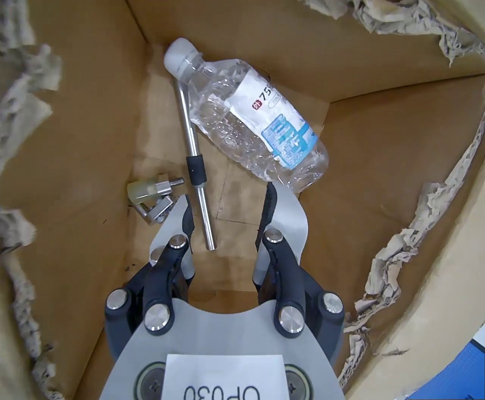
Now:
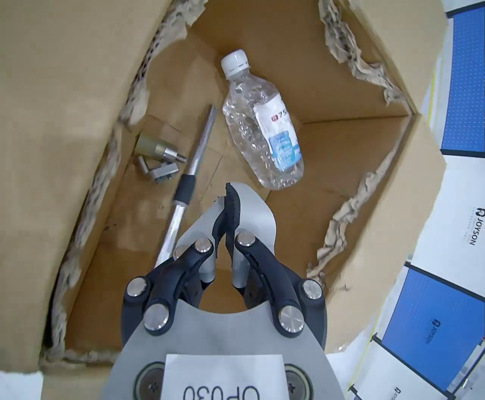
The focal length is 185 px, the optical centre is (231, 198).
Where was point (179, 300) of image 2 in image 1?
on the gripper
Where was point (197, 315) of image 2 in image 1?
on the gripper
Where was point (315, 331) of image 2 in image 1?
on the gripper
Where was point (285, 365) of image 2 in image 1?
on the gripper
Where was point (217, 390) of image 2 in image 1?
on the gripper
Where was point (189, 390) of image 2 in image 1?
on the gripper
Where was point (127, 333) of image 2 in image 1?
on the gripper
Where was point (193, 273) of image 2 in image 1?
on the gripper
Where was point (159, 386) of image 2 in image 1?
on the gripper
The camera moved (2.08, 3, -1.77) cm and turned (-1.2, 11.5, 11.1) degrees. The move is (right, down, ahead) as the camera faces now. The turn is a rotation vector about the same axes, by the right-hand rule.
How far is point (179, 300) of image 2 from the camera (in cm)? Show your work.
In image 1: it moves with the camera, so can't triangulate
Depth ~ 6.6 cm
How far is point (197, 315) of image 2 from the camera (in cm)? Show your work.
In image 1: it moves with the camera, so can't triangulate
Depth ~ 6.1 cm
